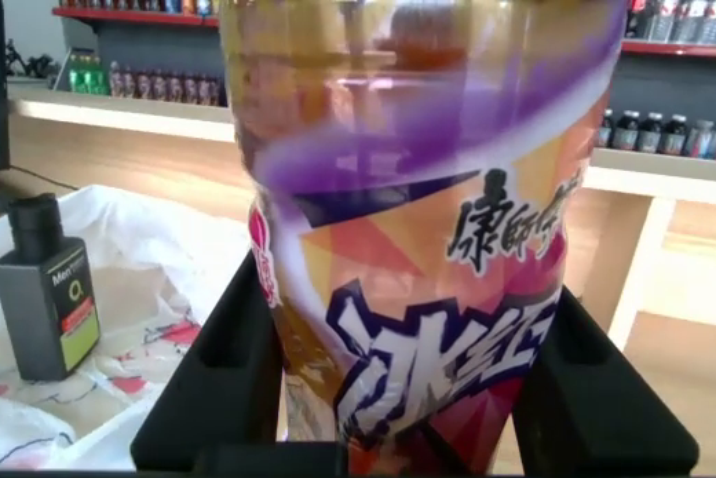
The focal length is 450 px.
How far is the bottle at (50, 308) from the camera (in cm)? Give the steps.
Actual size ≈ 13.8 cm
Edges: (25, 200), (67, 377)
Size in pixels = sqrt((67 - 25)^2 + (377 - 200)^2) = 182 px
Distance from the camera = focal length * actual size / size in pixels = 450 * 13.8 / 182 = 34.1 cm
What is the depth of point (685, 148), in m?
1.61
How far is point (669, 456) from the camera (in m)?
0.06
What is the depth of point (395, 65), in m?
0.05
